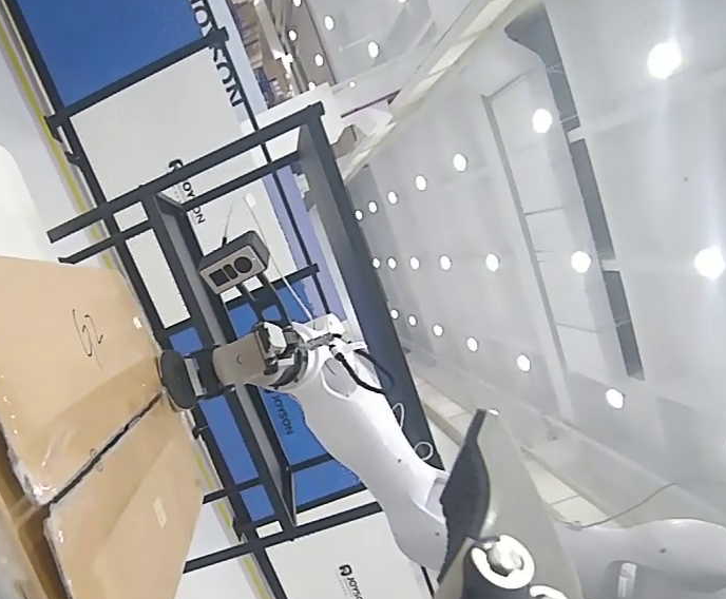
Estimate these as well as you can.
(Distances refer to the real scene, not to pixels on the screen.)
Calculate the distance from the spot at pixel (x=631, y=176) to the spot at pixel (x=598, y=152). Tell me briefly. About 1.2 feet, straight-line.
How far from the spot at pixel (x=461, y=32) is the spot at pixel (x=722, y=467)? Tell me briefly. 14.4 feet or so.
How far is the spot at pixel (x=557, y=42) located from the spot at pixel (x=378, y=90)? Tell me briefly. It's about 5.3 feet.
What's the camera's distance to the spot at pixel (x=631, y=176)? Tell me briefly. It's roughly 16.3 feet from the lens.
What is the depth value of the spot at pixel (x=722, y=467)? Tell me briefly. Maybe 15.9 feet.
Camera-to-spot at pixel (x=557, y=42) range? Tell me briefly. Estimated at 16.9 feet.
